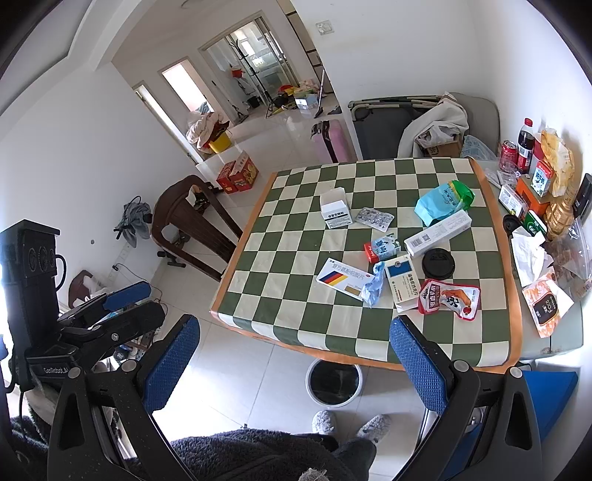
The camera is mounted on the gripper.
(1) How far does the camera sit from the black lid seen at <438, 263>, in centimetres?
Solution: 50.8 cm
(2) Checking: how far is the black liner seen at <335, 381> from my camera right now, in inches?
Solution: 40.2 in
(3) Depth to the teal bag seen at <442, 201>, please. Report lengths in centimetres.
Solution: 56.8 cm
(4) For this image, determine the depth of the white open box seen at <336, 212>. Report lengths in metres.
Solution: 0.685 m
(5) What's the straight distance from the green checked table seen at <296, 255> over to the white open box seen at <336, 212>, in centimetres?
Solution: 18.0 cm
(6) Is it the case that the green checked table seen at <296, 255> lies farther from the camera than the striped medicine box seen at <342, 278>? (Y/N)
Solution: Y
